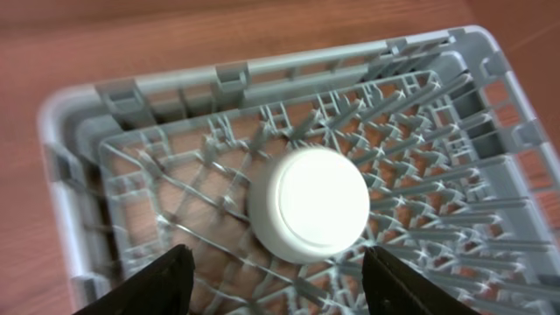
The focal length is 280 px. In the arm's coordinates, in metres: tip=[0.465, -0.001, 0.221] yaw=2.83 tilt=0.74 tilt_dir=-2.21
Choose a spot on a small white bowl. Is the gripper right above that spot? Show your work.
Small white bowl: pixel (308, 205)
Where the gripper would land: (218, 240)
Error right in the image ~ 0.065 m
Error up in the image ~ 0.032 m
Image right, in the arm's axes = (cos(yaw), sin(yaw)) = (cos(2.83), sin(2.83)) = (-0.952, 0.307)
Image up, in the arm's axes = (-sin(yaw), cos(yaw)) = (-0.307, -0.952)
Move = error right * image right + error up * image up = 0.065 * (-0.952, 0.307) + 0.032 * (-0.307, -0.952) = (-0.072, -0.011) m
Goal = tip + move = (0.465, -0.001) + (-0.072, -0.011) = (0.393, -0.012) m
Length of the move = sqrt((-0.072)**2 + (-0.011)**2) = 0.073 m
Lined up (within 0.02 m)? 0.073 >= 0.02, so no
